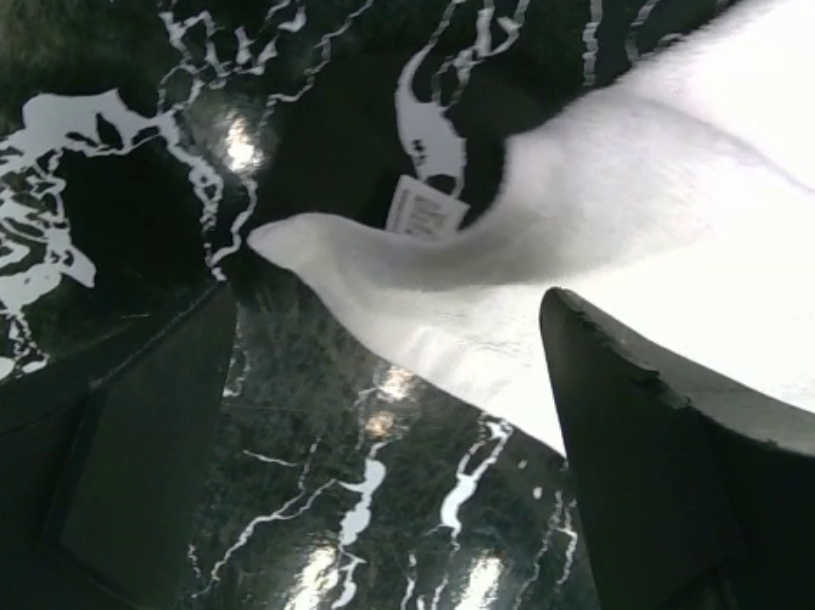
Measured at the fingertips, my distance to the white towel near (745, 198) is 4.9 in.
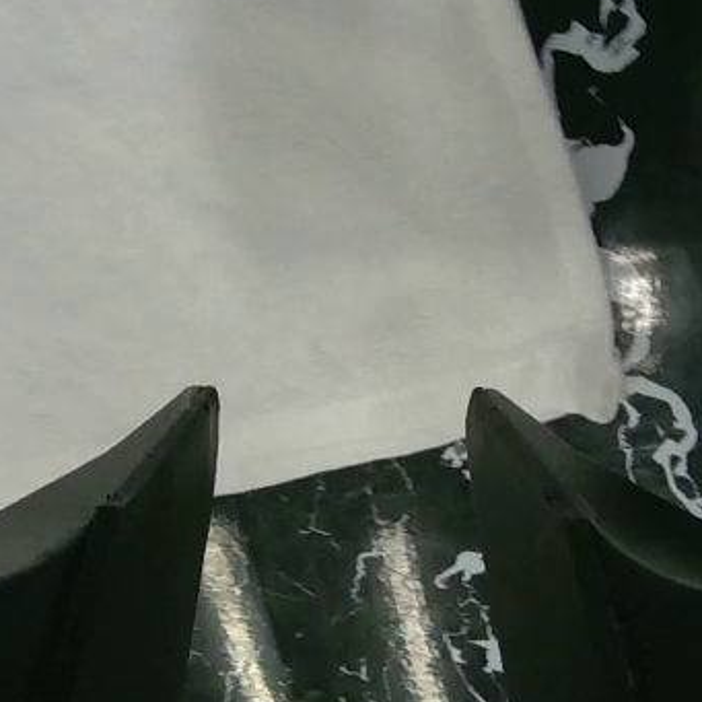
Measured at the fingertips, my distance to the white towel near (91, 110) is 4.7 in.
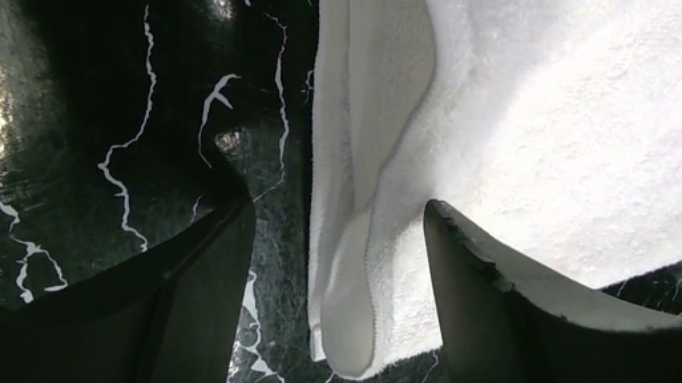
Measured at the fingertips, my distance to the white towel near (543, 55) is 2.8 in.
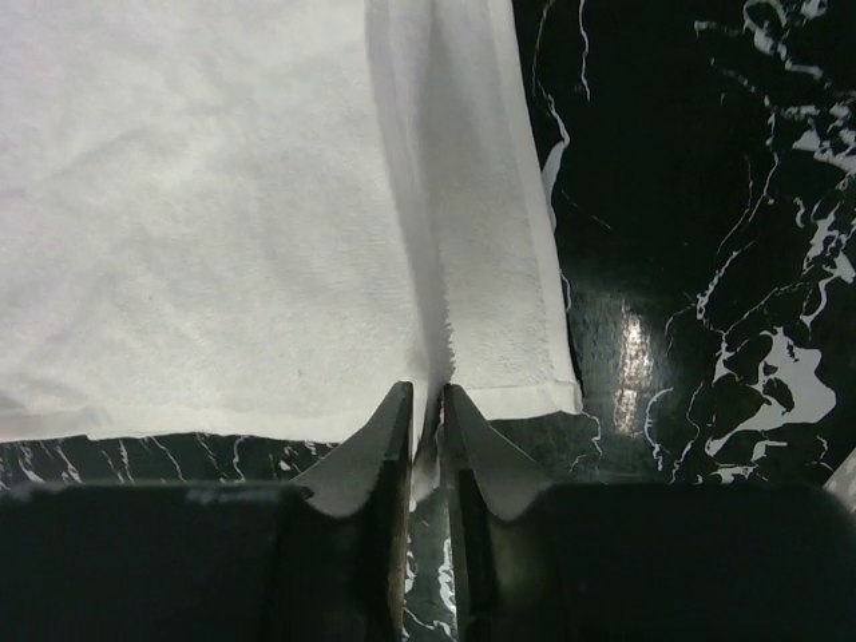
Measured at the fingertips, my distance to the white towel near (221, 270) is 6.3 in.
